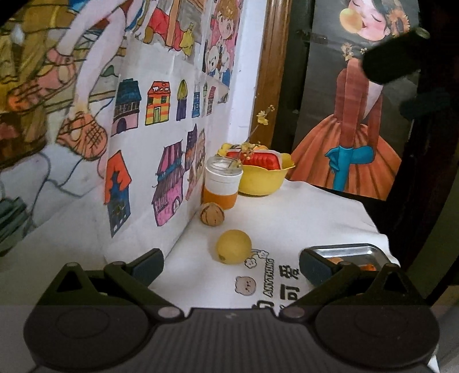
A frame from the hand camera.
Q: Moving the shiny metal tray at 348,251 away from the photo's centre by pulling: which side is the puller on, left or right?
A: Right
Q: With y measured upward from the image's bottom edge, is the y of the dried yellow flower sprig less than the y of the brown ridged walnut?
A: No
